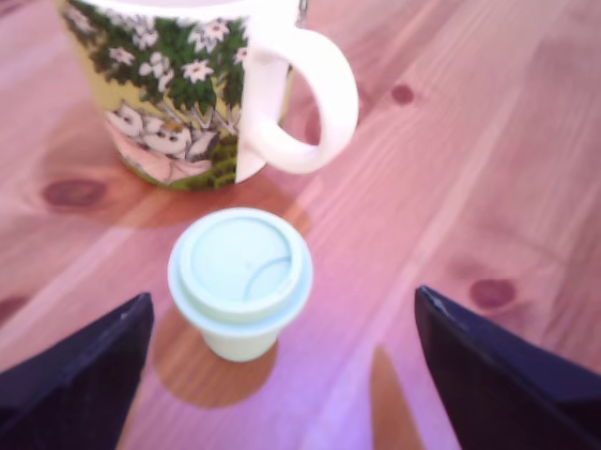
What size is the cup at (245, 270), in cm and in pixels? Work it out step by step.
Real size ≈ 3.5 cm
Opposite edges: (192, 324), (291, 225)
Size in the image = √((291 − 192)² + (324 − 225)²) = 140 px
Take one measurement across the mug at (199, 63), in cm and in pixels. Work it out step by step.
Real size ≈ 7.8 cm
Opposite edges: (81, 63), (348, 63)
Size in the image = 348 − 81 = 267 px
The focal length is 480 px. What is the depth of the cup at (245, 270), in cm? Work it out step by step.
Depth = focal length × real size / size in the image = 480 × 3.5 / 140 = 12.0 cm
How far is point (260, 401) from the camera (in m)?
0.14
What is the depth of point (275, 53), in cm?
13.4
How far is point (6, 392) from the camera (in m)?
0.08
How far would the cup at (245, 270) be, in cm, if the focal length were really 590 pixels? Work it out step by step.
Depth = focal length × real size / size in the image = 590 × 3.5 / 140 = 14.8 cm
